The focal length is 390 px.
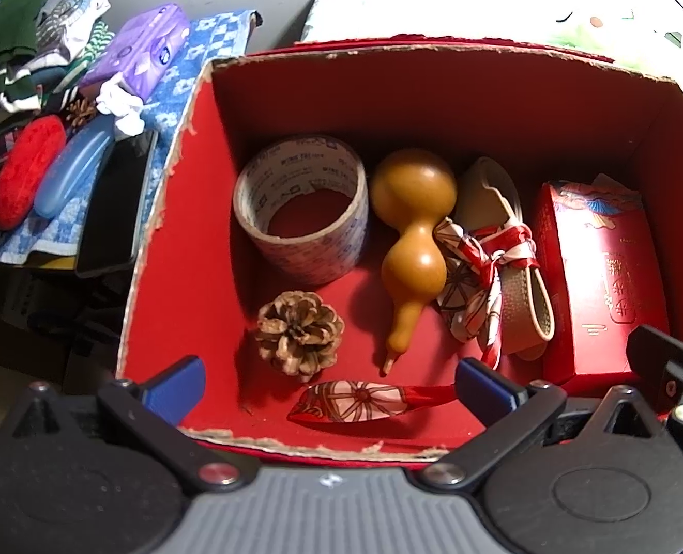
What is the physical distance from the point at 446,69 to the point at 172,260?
171mm

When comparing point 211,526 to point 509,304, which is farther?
point 509,304

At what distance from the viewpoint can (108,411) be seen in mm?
77

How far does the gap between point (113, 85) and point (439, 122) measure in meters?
0.368

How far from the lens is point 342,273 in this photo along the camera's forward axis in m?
0.258

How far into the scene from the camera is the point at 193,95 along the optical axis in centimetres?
17.1

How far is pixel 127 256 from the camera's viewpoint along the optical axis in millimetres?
305

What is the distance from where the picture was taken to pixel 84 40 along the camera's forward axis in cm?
36.7

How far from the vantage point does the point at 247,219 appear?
0.774 feet

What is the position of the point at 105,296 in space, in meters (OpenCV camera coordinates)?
(-0.561, 0.049, 0.795)

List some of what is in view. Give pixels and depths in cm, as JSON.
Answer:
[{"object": "purple pack", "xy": [147, 49], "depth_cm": 37.5}, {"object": "red-and-white ribbon", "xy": [488, 255], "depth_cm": 22.5}, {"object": "tape roll", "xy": [302, 214], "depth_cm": 28.7}, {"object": "pine cone", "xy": [299, 335], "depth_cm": 20.9}, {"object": "red cardboard box", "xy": [178, 214], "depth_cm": 16.4}, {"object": "red gift box", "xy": [602, 281], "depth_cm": 19.6}]

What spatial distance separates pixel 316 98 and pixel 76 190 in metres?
0.308

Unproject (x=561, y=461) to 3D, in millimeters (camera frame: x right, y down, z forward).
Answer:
(43, 36, 60)

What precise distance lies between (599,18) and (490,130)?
27.3 cm

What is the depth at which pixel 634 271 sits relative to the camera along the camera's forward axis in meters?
0.194

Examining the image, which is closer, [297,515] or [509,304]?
[297,515]

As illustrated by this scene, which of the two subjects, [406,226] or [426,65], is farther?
[406,226]

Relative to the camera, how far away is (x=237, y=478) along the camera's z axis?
0.200 feet
